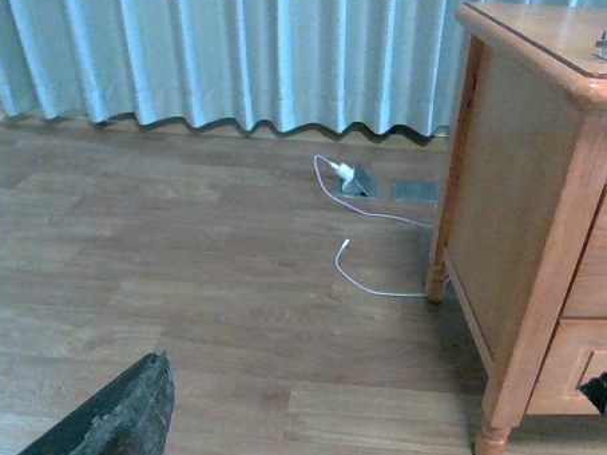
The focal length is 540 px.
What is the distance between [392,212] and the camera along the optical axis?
1317mm

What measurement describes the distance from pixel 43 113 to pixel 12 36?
0.759 feet

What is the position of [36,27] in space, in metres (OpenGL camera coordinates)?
(-0.791, 0.591, -1.667)

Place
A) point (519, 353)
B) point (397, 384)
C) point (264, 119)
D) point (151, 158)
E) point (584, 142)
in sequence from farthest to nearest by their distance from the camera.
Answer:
point (264, 119) → point (151, 158) → point (397, 384) → point (519, 353) → point (584, 142)

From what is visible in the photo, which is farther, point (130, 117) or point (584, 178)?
point (130, 117)

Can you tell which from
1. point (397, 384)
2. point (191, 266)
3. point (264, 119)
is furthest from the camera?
point (264, 119)

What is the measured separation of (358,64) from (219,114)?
470 mm

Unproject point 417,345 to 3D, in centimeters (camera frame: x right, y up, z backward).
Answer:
(19.7, -20.4, -89.9)

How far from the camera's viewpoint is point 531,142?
53.2cm

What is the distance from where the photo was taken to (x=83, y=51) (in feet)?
5.455

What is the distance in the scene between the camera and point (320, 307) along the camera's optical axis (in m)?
0.994

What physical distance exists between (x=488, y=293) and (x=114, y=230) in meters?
0.862

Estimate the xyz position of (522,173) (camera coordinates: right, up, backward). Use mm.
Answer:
(231, 57, -557)

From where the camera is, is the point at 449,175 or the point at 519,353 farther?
the point at 449,175

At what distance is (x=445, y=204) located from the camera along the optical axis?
2.926 ft

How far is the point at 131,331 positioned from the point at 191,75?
973 mm

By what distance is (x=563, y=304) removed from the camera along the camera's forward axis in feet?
1.726

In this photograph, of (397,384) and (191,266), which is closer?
(397,384)

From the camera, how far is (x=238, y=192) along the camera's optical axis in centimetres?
140.0

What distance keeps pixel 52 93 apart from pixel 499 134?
155.9cm

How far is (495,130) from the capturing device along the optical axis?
0.659 meters

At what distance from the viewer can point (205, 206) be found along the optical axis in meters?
1.324

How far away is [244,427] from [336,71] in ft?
3.856
